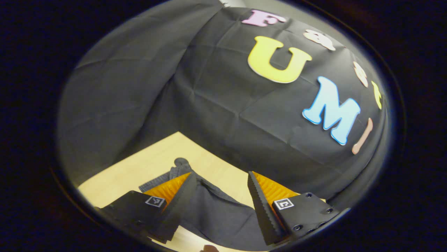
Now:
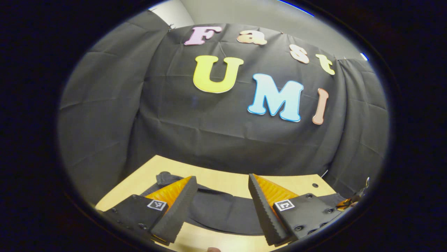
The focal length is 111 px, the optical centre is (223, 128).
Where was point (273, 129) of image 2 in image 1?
[318, 144]
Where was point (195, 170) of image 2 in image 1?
[219, 164]
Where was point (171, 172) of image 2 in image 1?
[189, 161]
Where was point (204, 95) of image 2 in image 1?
[257, 78]
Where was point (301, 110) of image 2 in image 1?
[350, 134]
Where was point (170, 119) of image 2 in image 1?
[208, 96]
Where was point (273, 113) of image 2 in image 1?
[326, 127]
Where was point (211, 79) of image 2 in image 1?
[270, 64]
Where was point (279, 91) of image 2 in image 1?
[339, 105]
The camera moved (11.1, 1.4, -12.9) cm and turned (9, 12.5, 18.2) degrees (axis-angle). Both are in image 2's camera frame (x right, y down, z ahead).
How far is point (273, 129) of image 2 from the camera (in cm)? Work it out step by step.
Same point in image 1: (318, 144)
Lens distortion: too large to triangulate
Estimated depth ≈ 70.1 cm
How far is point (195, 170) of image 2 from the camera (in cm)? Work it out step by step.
Same point in image 1: (219, 164)
Lens distortion: too large to triangulate
Estimated depth ≈ 58.1 cm
